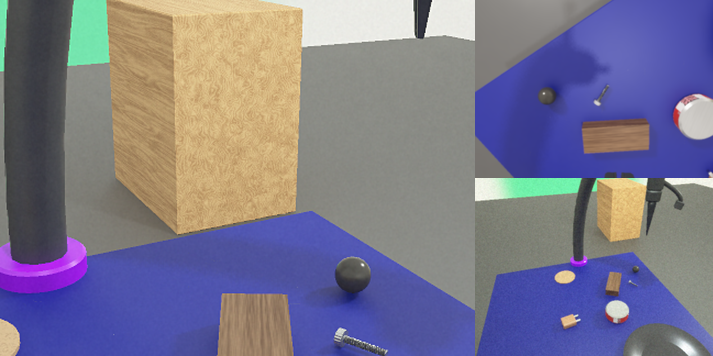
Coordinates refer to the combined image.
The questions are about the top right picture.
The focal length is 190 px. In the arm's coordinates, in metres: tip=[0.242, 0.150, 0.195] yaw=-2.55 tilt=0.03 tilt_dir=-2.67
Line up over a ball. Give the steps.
Ball: at (547, 95)
Where the gripper would land: (606, 82)
Error right in the image ≈ -0.105 m
Error up in the image ≈ -0.017 m
Image right, in the arm's axes = (cos(yaw), sin(yaw)) = (cos(-2.55), sin(-2.55)) = (-0.830, -0.558)
Image up, in the arm's axes = (-sin(yaw), cos(yaw)) = (0.558, -0.830)
Move = error right · image right + error up · image up = -0.105 · (-0.830, -0.558) + (-0.017) · (0.558, -0.830) = (0.078, 0.073) m
Target = tip + move = (0.242, 0.150) + (0.078, 0.073) = (0.320, 0.223) m
Length of the move = √(0.078² + 0.073²) = 0.107 m
Lined up to begin with (within 0.02 m)? 0.107 ≥ 0.02, so no
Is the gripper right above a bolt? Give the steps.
Bolt: at (598, 100)
Where the gripper would land: (606, 82)
Error right in the image ≈ -0.014 m
Error up in the image ≈ -0.034 m
Image right, in the arm's axes = (cos(yaw), sin(yaw)) = (cos(-2.55), sin(-2.55)) = (-0.830, -0.558)
Image up, in the arm's axes = (-sin(yaw), cos(yaw)) = (0.558, -0.830)
Move = error right · image right + error up · image up = -0.014 · (-0.830, -0.558) + (-0.034) · (0.558, -0.830) = (-0.007, 0.036) m
Target = tip + move = (0.242, 0.150) + (-0.007, 0.036) = (0.235, 0.186) m
Length of the move = √((-0.007)² + 0.036²) = 0.037 m
Lined up (within 0.02 m)? 0.037 ≥ 0.02, so no
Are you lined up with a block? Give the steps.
Block: at (615, 135)
Where the gripper would land: (606, 82)
Error right in the image ≈ 0.020 m
Error up in the image ≈ -0.098 m
Image right, in the arm's axes = (cos(yaw), sin(yaw)) = (cos(-2.55), sin(-2.55)) = (-0.830, -0.558)
Image up, in the arm's axes = (-sin(yaw), cos(yaw)) = (0.558, -0.830)
Move = error right · image right + error up · image up = 0.020 · (-0.830, -0.558) + (-0.098) · (0.558, -0.830) = (-0.071, 0.070) m
Target = tip + move = (0.242, 0.150) + (-0.071, 0.070) = (0.171, 0.220) m
Length of the move = √((-0.071)² + 0.070²) = 0.100 m
Lined up (within 0.02 m)? 0.100 ≥ 0.02, so no
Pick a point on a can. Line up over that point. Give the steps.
Can: at (698, 117)
Where the gripper would land: (606, 82)
Error right in the image ≈ 0.171 m
Error up in the image ≈ -0.054 m
Image right, in the arm's axes = (cos(yaw), sin(yaw)) = (cos(-2.55), sin(-2.55)) = (-0.830, -0.558)
Image up, in the arm's axes = (-sin(yaw), cos(yaw)) = (0.558, -0.830)
Move = error right · image right + error up · image up = 0.171 · (-0.830, -0.558) + (-0.054) · (0.558, -0.830) = (-0.172, -0.051) m
Target = tip + move = (0.242, 0.150) + (-0.172, -0.051) = (0.070, 0.099) m
Length of the move = √((-0.172)² + (-0.051)²) = 0.179 m
Lined up to begin with (within 0.02 m)? 0.179 ≥ 0.02, so no
